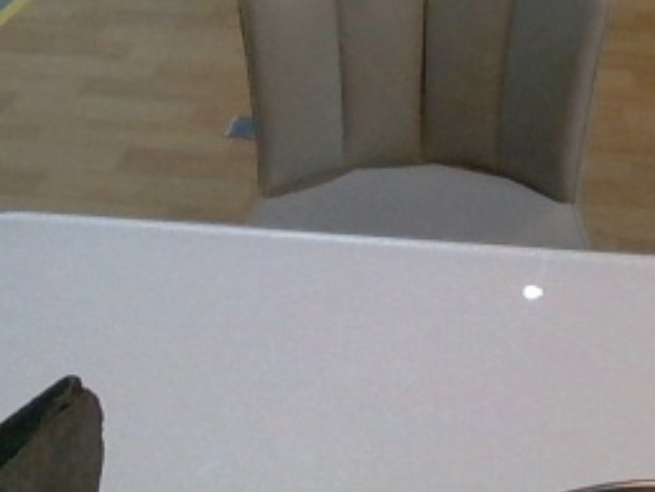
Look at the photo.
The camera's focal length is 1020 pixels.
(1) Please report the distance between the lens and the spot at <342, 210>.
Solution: approx. 141.1 cm
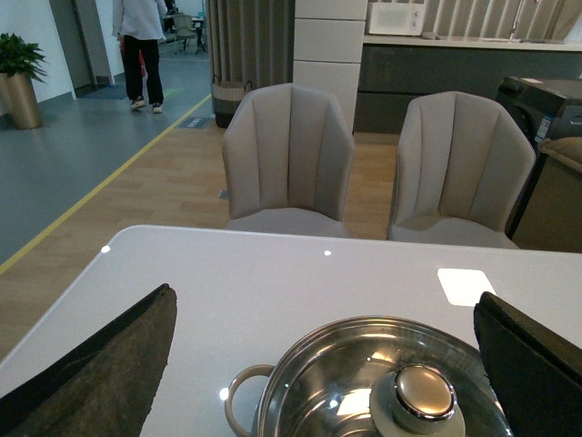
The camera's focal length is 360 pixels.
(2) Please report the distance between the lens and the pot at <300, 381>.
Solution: approx. 35.4 cm
